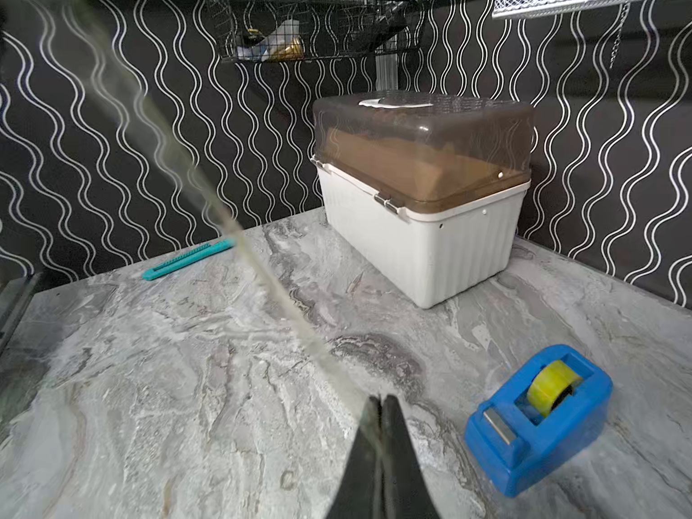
Imagine showing someone this image flipped left-to-right; which object would they see farther right, the yellowish roll or the teal cutter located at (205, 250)?
A. the yellowish roll
B. the teal cutter
B
A curtain is lowered over the photo from its top edge. Which of the yellowish roll or the teal cutter gets covered first?
A. the yellowish roll
B. the teal cutter
B
Once the picture is rotated 180 degrees, which would have the larger top-origin y pixel value, the teal cutter or the yellowish roll?
A. the teal cutter
B. the yellowish roll
A
In a depth map coloured red for near and blue for far, would the yellowish roll be bluer than the teal cutter?
A. no
B. yes
A
Which side of the teal cutter do I nudge, left or right, so it ends up farther from the middle of the image?
A. left
B. right
B
Would taping a card over the left half of the image leave the yellowish roll mostly uncovered?
A. no
B. yes
B
